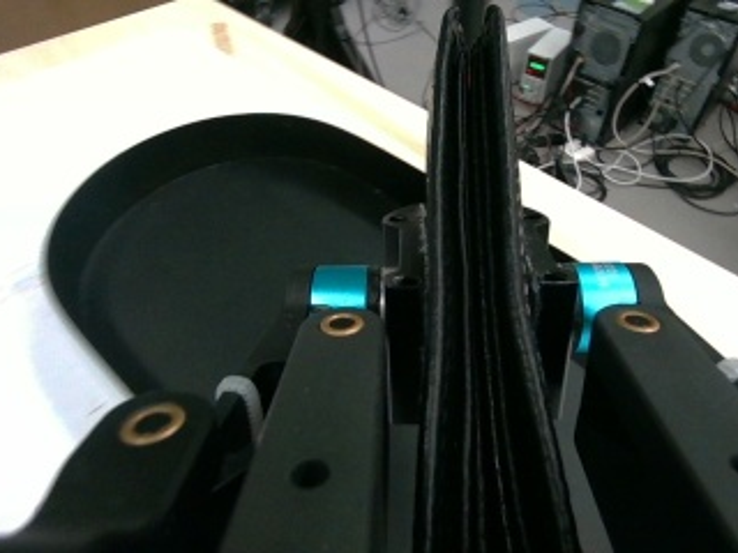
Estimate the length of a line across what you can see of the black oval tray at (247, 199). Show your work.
Physical size ≈ 15.1 cm
Opposite edges: (86, 335), (345, 134)
Size in the image = sqrt((345 - 86)^2 + (335 - 134)^2) = 328 px
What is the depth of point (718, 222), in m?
1.214
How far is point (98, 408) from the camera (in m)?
0.191
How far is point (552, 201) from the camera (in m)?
0.302
